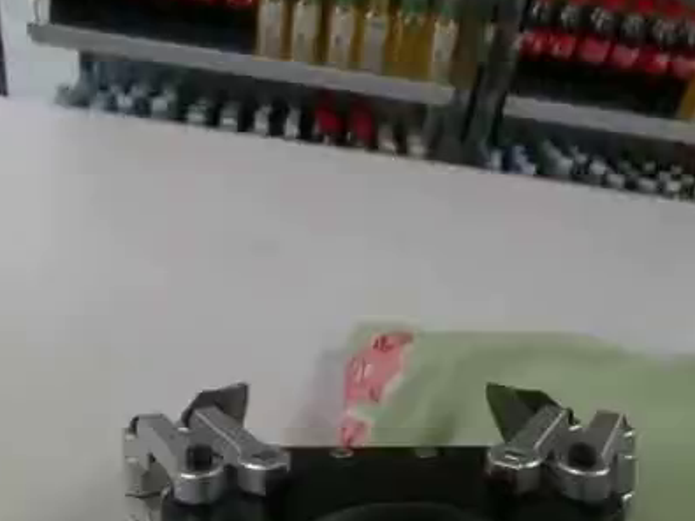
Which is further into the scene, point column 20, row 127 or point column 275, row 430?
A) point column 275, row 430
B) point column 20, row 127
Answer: B
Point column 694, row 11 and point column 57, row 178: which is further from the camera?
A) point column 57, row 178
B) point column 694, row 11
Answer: B
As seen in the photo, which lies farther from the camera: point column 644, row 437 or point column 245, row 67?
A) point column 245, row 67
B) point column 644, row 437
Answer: A
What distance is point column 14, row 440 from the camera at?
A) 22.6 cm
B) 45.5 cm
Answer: A
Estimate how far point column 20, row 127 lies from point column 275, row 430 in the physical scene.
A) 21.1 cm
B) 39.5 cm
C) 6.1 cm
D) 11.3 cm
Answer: B
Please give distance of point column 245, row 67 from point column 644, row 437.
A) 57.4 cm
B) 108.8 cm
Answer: B
